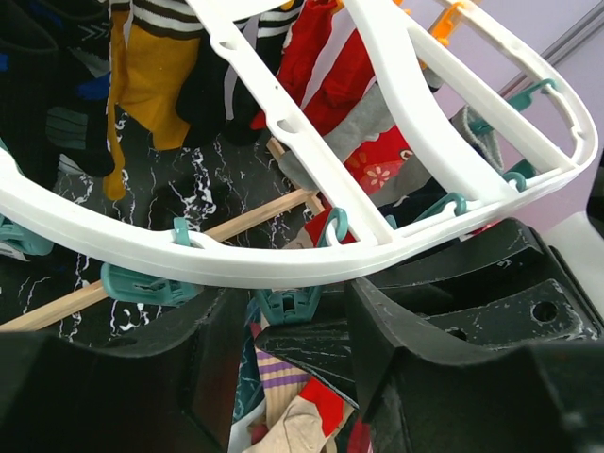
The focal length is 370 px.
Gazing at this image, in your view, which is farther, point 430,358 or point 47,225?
point 47,225

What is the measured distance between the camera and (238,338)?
0.124 m

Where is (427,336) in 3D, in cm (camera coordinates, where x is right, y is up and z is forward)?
(2.7, -2.3, 8.0)

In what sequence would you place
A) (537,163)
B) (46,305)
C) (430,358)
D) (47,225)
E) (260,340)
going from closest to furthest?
(430,358)
(47,225)
(260,340)
(537,163)
(46,305)

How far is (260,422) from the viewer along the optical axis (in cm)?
50.6

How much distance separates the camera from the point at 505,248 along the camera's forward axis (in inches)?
6.13

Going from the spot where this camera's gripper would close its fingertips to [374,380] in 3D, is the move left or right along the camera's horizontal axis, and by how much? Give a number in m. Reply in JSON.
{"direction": "right", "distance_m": 0.020}

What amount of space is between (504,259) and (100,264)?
0.536 m

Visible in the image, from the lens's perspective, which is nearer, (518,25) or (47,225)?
(47,225)

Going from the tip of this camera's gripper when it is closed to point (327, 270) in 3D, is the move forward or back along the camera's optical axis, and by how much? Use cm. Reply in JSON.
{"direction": "back", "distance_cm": 2.7}

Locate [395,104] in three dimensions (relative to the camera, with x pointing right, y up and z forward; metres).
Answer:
(0.049, 0.067, 0.196)

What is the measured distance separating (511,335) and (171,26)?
0.390m

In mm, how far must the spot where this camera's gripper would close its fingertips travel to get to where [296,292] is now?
12

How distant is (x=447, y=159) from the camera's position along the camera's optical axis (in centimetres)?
17.8

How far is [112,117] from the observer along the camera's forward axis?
1.369ft

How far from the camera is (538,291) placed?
0.137m

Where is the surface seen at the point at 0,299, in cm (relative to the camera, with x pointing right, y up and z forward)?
(-38.7, -8.9, 46.5)

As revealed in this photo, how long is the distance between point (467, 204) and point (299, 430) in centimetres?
42.0

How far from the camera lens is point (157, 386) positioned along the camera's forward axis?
5.6cm

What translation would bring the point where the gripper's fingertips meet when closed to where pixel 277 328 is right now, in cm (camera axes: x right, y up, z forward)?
(-0.9, -2.4, 1.1)

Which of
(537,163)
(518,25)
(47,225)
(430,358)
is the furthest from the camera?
(518,25)

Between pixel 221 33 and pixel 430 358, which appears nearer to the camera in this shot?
pixel 430 358

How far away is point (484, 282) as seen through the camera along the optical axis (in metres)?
0.162

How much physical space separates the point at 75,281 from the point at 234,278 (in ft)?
1.631

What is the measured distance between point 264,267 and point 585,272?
13.5 centimetres

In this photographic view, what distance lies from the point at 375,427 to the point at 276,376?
0.463m

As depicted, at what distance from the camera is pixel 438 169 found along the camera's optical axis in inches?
7.13
